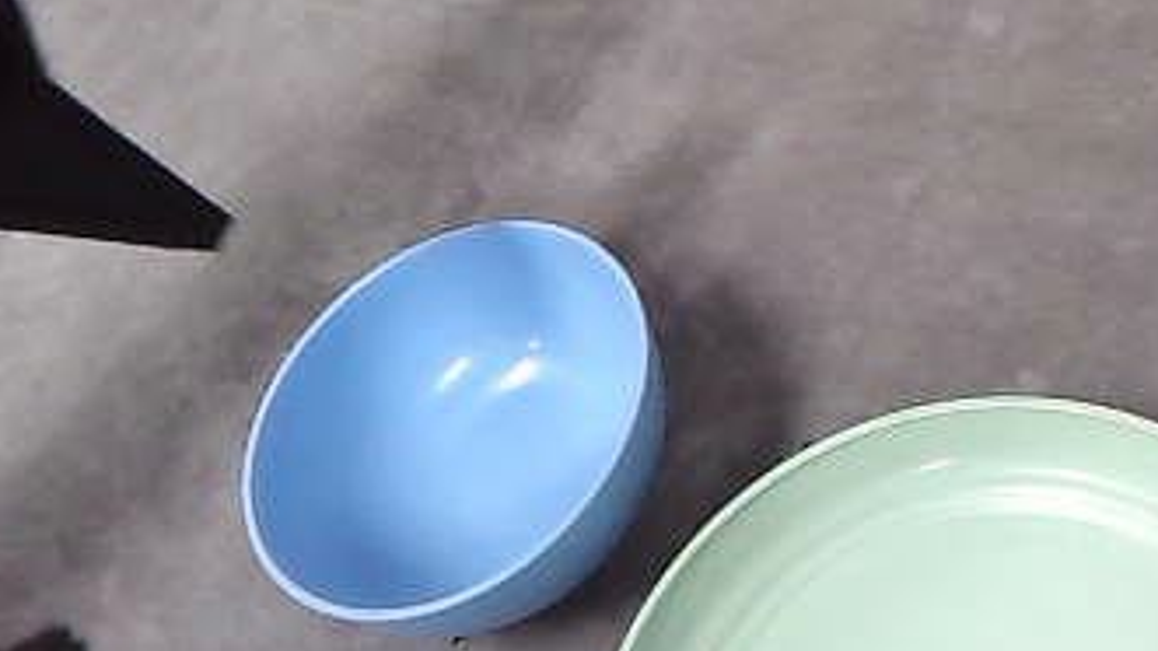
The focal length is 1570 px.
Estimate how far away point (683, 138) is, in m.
0.567
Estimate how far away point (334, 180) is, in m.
0.633
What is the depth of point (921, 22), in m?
0.552
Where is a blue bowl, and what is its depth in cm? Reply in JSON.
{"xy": [456, 439], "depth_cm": 51.3}
